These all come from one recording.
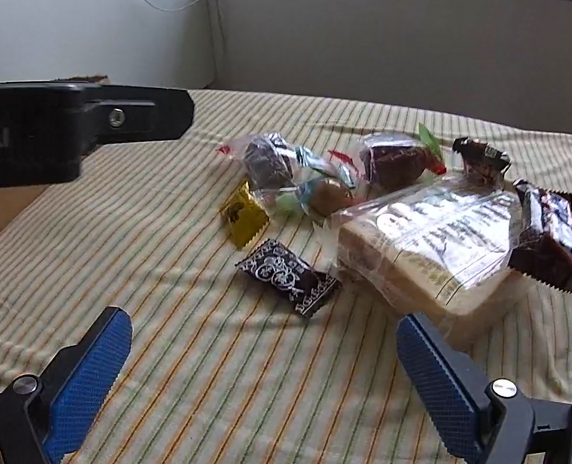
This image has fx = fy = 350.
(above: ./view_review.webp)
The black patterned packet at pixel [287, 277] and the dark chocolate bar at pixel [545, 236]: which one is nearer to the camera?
the dark chocolate bar
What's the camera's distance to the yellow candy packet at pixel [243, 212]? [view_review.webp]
21.3 cm
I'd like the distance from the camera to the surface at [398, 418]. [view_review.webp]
12.7 cm
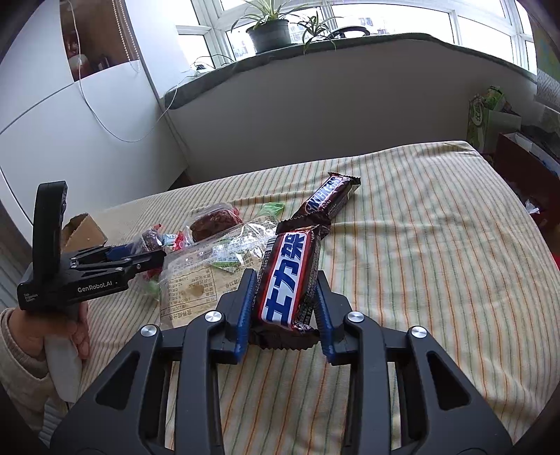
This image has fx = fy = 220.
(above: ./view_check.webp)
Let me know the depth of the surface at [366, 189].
21.8 cm
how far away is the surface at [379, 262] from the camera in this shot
15.3 cm
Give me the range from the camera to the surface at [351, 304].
13.2 cm
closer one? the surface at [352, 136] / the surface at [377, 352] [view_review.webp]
the surface at [377, 352]
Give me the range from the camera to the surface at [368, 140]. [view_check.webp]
62.2 cm
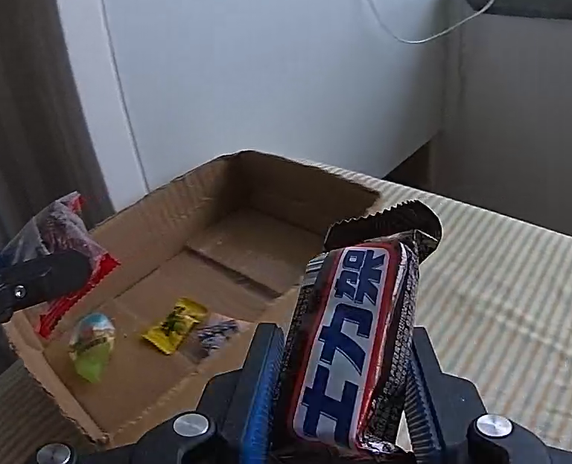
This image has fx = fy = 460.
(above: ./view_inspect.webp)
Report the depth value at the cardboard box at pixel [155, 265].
38.8 cm
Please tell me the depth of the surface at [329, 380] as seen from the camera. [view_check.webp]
10.0 cm
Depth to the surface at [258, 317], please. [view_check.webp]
9.0 cm
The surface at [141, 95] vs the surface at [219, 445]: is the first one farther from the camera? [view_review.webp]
no
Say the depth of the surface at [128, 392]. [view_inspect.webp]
28.0 cm
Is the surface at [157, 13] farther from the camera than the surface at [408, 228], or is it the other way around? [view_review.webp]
the surface at [157, 13]
